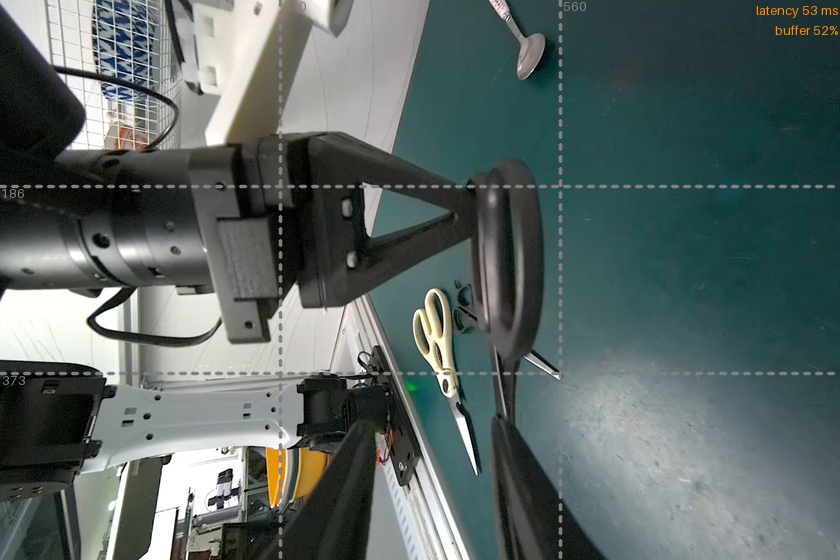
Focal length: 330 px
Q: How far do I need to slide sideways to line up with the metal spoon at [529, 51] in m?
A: right by 0.106
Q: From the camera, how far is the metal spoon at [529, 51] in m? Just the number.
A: 0.329
